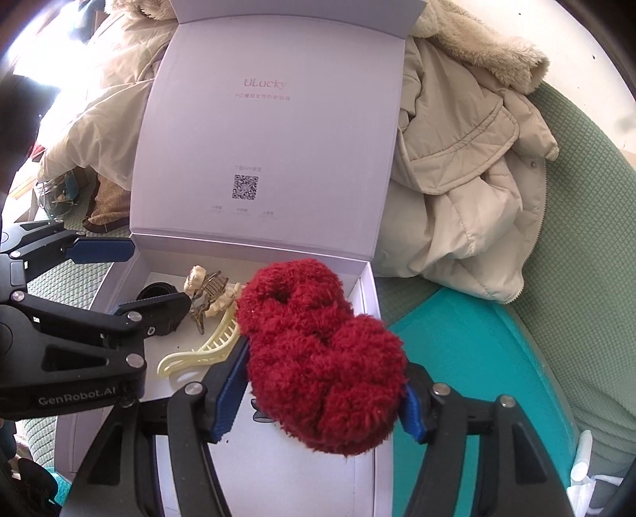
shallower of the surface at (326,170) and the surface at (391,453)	The surface at (391,453)
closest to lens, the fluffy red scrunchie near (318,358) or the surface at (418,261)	The fluffy red scrunchie near (318,358)
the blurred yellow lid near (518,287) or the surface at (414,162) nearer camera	Not in view
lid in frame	Yes
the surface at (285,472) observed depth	126 mm
